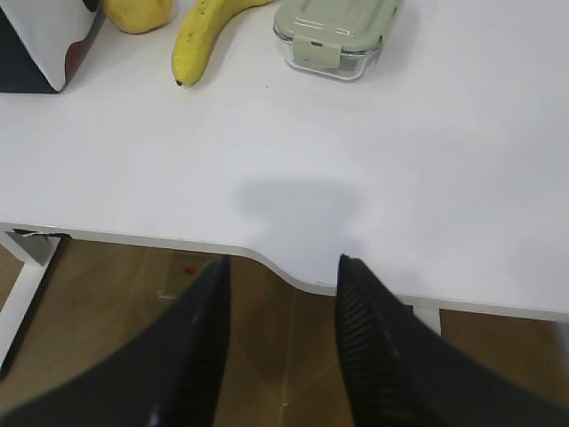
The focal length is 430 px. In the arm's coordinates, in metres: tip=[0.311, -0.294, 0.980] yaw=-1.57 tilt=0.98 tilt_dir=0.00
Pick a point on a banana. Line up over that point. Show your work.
Banana: at (208, 17)
Where the gripper would land: (279, 391)
Error right in the picture ≈ -0.067 m
Error up in the picture ≈ 0.345 m
Picture right, in the arm's axes = (cos(yaw), sin(yaw)) = (cos(-1.57), sin(-1.57)) = (0.001, -1.000)
Picture up, in the arm's axes = (-sin(yaw), cos(yaw)) = (1.000, 0.001)
Move = error right × picture right + error up × picture up = -0.067 × (0.001, -1.000) + 0.345 × (1.000, 0.001) = (0.345, 0.067) m
Goal = tip + move = (0.311, -0.294) + (0.345, 0.067) = (0.656, -0.227) m
Length of the move = √(0.345² + 0.067²) = 0.351 m
Lined up already (within 0.02 m)? 0.351 ≥ 0.02, so no
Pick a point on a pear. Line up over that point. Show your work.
Pear: at (135, 17)
Where the gripper would land: (279, 391)
Error right in the picture ≈ -0.145 m
Error up in the picture ≈ 0.361 m
Picture right, in the arm's axes = (cos(yaw), sin(yaw)) = (cos(-1.57), sin(-1.57)) = (0.001, -1.000)
Picture up, in the arm's axes = (-sin(yaw), cos(yaw)) = (1.000, 0.001)
Move = error right × picture right + error up × picture up = -0.145 × (0.001, -1.000) + 0.361 × (1.000, 0.001) = (0.361, 0.145) m
Goal = tip + move = (0.311, -0.294) + (0.361, 0.145) = (0.672, -0.149) m
Length of the move = √(0.361² + 0.145²) = 0.389 m
Lined up already (within 0.02 m)? 0.389 ≥ 0.02, so no
